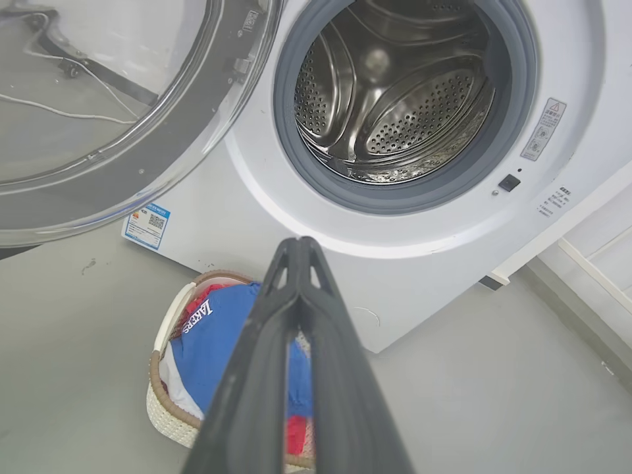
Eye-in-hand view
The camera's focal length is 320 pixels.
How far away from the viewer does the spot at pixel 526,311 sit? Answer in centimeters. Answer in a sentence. The camera sees the spot at pixel 526,311 at a depth of 140.7 cm.
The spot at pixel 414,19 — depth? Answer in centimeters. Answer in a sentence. Along the camera's viewing axis, the spot at pixel 414,19 is 67.5 cm out.
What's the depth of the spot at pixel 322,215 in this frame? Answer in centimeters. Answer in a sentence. The distance between the lens and the spot at pixel 322,215 is 55.3 cm.
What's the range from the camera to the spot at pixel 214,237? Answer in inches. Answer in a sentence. The range from the camera to the spot at pixel 214,237 is 23.1 in.
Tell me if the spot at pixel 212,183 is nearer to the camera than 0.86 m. yes
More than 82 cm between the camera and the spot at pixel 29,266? no
